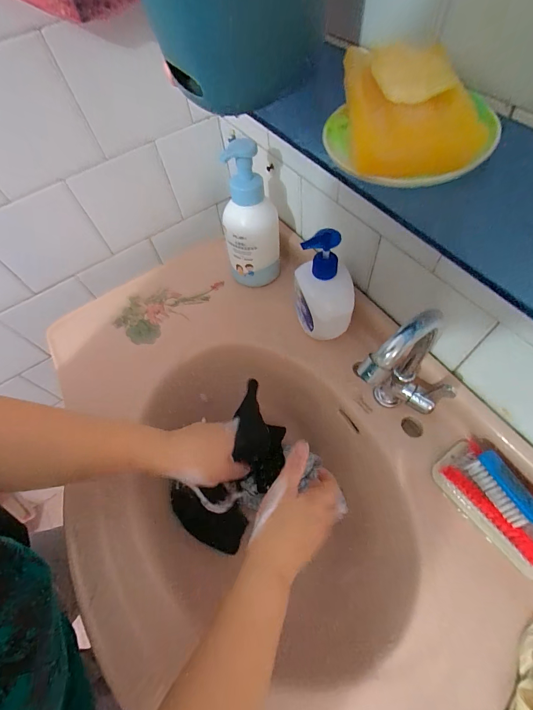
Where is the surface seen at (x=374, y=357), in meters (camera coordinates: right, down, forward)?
(0.083, 0.002, 0.250)

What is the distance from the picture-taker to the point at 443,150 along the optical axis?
178 mm

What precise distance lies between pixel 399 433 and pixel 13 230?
2.068ft

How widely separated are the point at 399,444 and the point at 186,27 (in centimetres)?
51.7

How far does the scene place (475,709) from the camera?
27.7 centimetres

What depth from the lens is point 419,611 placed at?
32.2 cm

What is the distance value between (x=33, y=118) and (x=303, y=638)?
689 millimetres

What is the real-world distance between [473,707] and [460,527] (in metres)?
0.141

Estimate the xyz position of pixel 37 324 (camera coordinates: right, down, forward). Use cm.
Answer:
(-43.7, -5.9, 62.2)

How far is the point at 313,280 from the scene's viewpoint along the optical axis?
0.431 m

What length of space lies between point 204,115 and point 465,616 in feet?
2.382

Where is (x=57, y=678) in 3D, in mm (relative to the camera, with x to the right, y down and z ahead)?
(-180, 279, 281)

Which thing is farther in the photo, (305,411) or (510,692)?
(305,411)

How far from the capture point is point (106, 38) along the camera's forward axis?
389mm

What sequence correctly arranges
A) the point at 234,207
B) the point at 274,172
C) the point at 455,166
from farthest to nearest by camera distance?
the point at 274,172 > the point at 234,207 > the point at 455,166

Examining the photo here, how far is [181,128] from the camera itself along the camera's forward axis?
523 mm

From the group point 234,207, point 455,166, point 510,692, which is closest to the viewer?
point 455,166

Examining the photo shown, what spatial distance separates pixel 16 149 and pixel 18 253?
15.9cm

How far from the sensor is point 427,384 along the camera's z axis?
40.8 cm

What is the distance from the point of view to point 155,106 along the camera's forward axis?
46.2cm

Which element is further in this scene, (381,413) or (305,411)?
(305,411)

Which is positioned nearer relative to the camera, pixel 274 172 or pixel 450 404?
pixel 450 404

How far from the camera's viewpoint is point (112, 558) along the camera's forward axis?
35.5 cm
